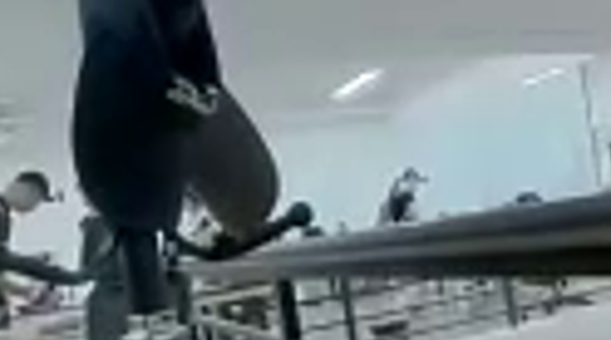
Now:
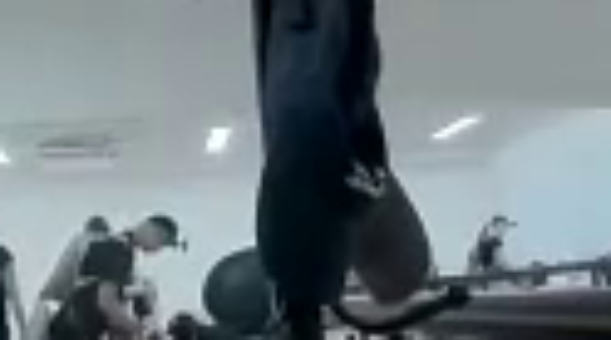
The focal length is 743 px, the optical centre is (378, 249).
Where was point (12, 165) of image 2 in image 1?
out of view
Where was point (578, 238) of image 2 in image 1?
[485, 190]
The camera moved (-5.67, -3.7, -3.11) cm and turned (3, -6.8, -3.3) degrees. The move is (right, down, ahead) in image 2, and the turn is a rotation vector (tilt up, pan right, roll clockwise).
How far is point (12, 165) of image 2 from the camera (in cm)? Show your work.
Match in image 1: out of view, so can't triangulate
Depth ≈ 444.0 cm
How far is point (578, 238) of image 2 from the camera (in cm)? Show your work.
Match in image 1: (485, 190)
Lens distortion: small
Corrected for the turn = (485, 190) rotated by (-3, 6.8, 3.3) degrees = (579, 237)
Parallax in x = 579 - 578 = 1 px, too small to triangulate
Depth ≈ 538.9 cm
